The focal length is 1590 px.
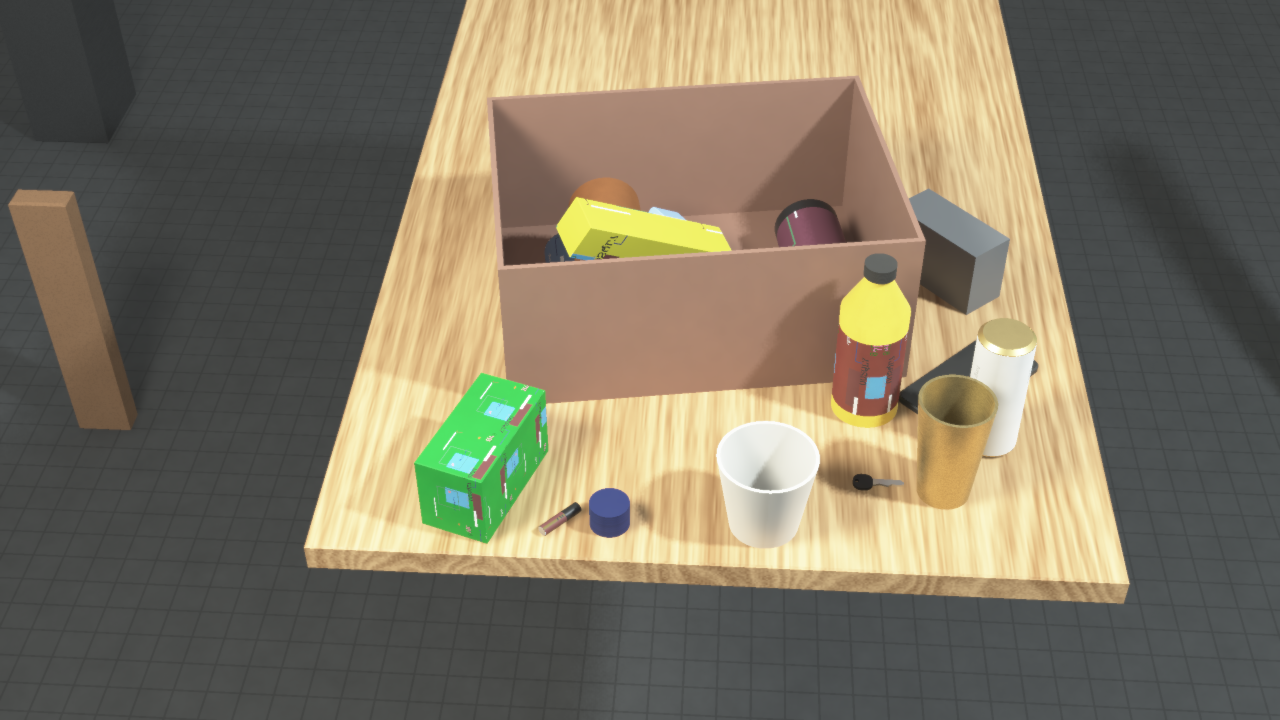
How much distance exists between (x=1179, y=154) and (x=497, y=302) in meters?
2.300

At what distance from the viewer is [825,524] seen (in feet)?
4.747

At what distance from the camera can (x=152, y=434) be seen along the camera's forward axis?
2.849 metres

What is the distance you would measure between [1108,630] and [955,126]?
3.173 feet

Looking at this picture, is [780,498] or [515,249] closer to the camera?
[780,498]

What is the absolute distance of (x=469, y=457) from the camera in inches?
55.18

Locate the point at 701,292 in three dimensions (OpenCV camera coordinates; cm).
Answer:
(5.8, -6.4, 150.0)

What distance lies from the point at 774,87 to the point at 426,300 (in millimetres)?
437

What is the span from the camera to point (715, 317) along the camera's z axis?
4.993 ft

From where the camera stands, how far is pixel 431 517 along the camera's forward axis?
1.437 m

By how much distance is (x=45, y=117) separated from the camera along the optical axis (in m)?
3.526

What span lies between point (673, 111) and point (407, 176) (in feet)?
6.028

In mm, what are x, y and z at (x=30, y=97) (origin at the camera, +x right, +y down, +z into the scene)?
(-1339, -577, 3494)

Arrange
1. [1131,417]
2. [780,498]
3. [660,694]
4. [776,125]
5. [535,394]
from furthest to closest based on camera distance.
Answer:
[1131,417] → [660,694] → [776,125] → [535,394] → [780,498]

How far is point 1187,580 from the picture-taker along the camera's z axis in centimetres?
258.0

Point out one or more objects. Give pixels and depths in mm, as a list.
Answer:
- cup (951,444): 1396 mm
- can (1004,376): 1440 mm

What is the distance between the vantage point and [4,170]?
11.437 feet

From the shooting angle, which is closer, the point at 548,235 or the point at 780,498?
the point at 780,498
